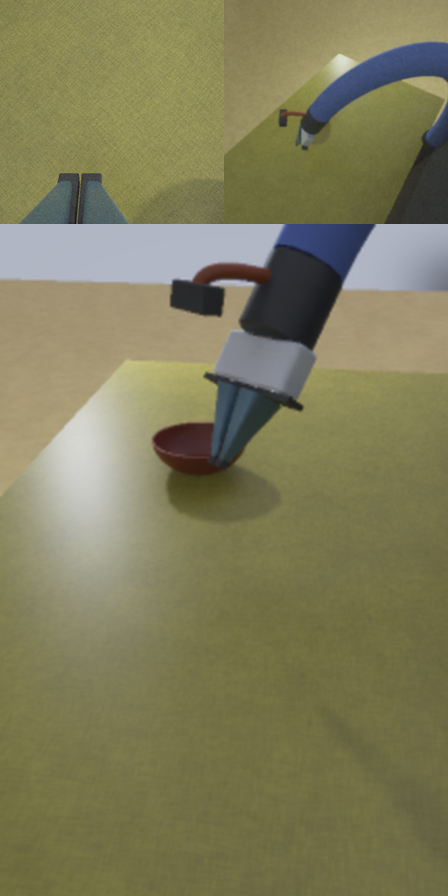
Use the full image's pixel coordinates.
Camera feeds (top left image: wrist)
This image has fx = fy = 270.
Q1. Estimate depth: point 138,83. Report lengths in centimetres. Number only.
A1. 22.2

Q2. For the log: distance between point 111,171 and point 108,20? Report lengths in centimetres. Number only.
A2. 13.0

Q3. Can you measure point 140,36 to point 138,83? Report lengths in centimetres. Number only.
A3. 4.3

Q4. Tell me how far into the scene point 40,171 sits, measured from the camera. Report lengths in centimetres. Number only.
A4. 21.1

